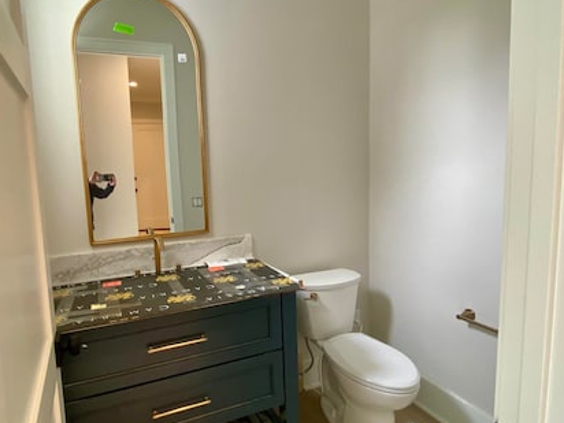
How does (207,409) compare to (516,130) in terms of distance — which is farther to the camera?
(207,409)

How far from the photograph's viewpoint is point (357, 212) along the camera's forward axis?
2.22 m

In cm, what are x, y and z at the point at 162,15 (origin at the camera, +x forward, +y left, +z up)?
(159, 55, 88)

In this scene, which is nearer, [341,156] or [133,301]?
[133,301]

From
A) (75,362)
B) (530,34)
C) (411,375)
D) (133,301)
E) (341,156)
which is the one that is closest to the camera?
(530,34)

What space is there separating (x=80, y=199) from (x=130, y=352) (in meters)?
0.72

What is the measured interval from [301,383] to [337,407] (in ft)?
1.08

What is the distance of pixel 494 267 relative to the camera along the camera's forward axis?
166cm

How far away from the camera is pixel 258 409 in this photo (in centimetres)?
145

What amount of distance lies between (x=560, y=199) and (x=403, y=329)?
1787 millimetres

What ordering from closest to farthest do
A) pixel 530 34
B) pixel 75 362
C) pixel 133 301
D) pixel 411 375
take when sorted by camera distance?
pixel 530 34 < pixel 75 362 < pixel 133 301 < pixel 411 375

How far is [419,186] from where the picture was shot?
1.94m

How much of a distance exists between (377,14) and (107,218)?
179 cm

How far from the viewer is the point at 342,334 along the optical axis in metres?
1.91

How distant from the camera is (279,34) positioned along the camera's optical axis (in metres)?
1.88

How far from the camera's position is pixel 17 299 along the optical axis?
1.80 feet

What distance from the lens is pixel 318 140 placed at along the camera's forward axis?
2.04 meters

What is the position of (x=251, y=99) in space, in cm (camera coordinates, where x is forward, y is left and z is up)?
(183, 17, 57)

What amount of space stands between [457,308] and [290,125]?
121 cm

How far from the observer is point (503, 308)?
608 mm

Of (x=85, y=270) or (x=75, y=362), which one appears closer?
(x=75, y=362)

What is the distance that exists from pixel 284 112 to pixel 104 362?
141 cm

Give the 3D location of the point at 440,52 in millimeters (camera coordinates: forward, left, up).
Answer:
(1775, -717, 734)
